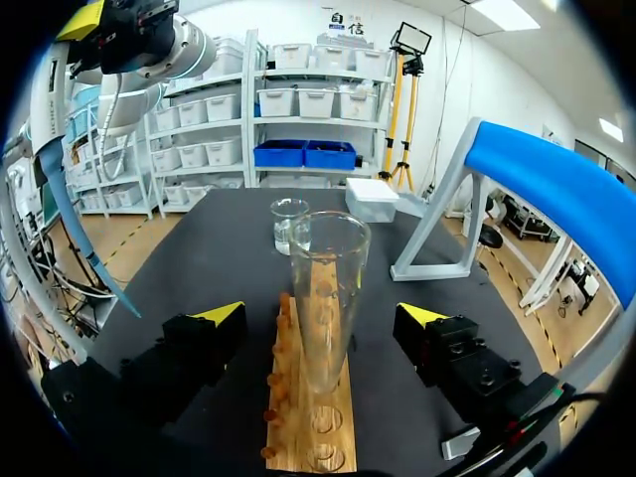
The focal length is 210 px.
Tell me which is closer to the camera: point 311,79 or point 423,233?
point 423,233

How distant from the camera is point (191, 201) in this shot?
6.042 feet

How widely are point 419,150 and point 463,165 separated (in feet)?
7.543

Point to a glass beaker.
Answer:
(287, 223)

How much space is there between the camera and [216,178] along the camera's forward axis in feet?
6.498

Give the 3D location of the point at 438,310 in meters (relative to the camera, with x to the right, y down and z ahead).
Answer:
(0.175, 0.119, 0.265)

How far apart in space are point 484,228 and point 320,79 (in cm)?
194.6

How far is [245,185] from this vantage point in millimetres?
1804

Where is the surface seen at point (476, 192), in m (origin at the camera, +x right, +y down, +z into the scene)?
(0.231, -0.059, 0.249)

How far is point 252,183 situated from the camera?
178.8 cm

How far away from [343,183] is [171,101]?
2.306 meters

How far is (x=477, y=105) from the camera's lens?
1762 millimetres

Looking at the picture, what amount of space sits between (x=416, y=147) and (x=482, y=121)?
2.278 m

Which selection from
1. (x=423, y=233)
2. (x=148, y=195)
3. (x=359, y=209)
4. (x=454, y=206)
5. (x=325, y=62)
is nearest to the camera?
(x=423, y=233)

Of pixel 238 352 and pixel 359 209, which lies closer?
pixel 238 352

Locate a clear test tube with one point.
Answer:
(326, 298)

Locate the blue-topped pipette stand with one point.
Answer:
(556, 189)

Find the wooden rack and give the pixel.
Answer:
(307, 417)

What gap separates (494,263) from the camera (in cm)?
156.0

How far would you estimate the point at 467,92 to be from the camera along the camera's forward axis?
5.544 feet

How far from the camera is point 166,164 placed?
1.602 meters
